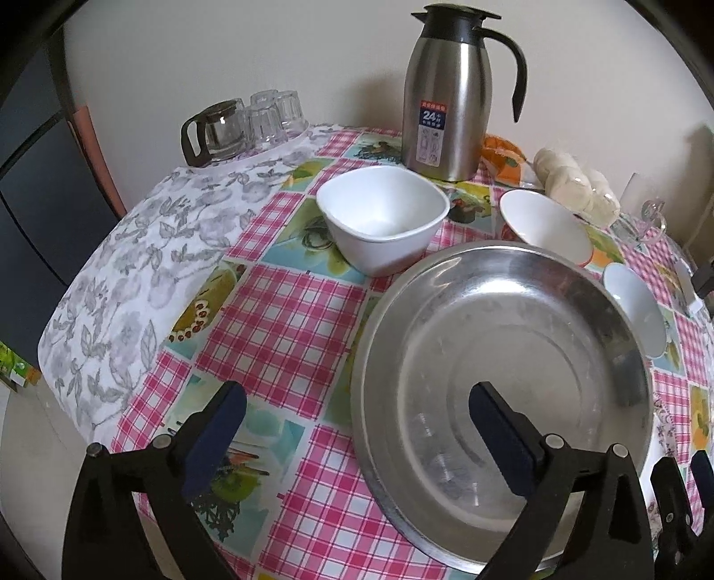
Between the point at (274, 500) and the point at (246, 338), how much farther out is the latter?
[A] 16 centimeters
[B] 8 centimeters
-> [B] 8 centimeters
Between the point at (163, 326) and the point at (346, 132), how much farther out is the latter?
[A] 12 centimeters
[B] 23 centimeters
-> [B] 23 centimeters
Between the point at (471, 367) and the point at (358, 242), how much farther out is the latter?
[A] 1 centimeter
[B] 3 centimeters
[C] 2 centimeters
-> [B] 3 centimeters
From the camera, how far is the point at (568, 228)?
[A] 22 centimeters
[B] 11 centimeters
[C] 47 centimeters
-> [A] 22 centimeters
